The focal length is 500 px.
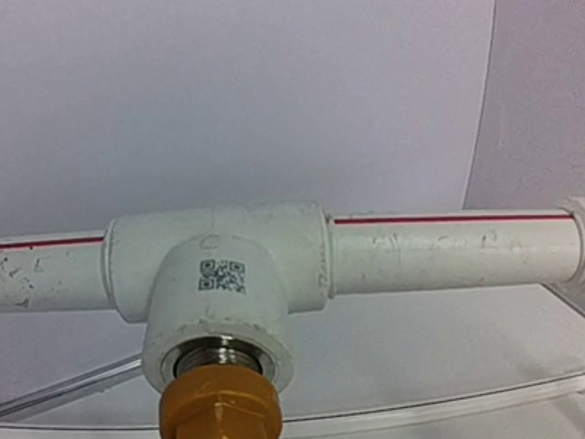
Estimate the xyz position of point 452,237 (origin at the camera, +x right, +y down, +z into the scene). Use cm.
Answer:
(4.8, 0.5, 14.5)

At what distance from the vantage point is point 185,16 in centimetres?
45.9

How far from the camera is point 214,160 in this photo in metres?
0.55

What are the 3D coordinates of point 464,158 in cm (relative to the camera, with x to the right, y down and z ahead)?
(28.7, -10.2, 79.7)

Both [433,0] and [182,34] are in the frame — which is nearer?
[182,34]

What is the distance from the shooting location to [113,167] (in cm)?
49.3

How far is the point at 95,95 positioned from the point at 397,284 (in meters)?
0.40

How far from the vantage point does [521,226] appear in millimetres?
148

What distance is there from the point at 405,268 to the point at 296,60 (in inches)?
17.72

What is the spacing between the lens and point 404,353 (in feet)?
1.99

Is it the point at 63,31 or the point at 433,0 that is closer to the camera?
the point at 63,31

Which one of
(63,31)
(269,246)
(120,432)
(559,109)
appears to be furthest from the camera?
(559,109)

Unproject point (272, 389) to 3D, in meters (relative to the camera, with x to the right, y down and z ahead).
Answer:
(-0.004, 0.038, 0.106)

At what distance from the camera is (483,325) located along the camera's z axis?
643 millimetres

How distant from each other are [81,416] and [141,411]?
74mm

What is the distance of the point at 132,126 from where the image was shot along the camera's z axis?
48.4cm

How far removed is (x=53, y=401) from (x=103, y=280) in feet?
1.67

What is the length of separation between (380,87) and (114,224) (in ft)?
1.80

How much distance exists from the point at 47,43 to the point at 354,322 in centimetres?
49.8

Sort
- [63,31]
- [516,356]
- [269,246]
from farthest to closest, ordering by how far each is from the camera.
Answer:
1. [516,356]
2. [63,31]
3. [269,246]

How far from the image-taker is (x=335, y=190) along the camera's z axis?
67.6 centimetres

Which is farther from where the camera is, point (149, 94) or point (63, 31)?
point (149, 94)

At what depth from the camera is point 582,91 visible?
23.53 inches
